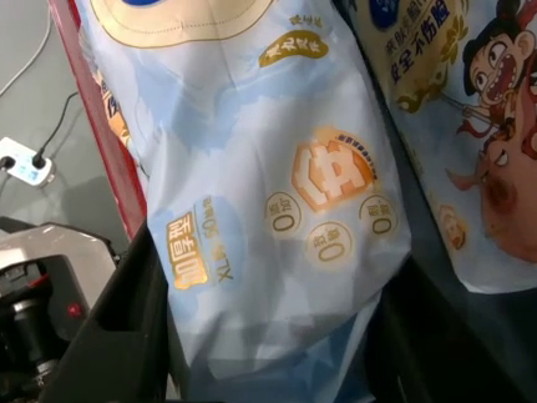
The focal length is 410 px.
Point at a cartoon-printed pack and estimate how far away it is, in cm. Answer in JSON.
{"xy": [515, 139], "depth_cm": 12.8}
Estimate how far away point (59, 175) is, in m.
1.156
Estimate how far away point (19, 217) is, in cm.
113.6
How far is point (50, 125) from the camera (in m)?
1.189
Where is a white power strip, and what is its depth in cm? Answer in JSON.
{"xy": [33, 175], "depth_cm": 114.9}
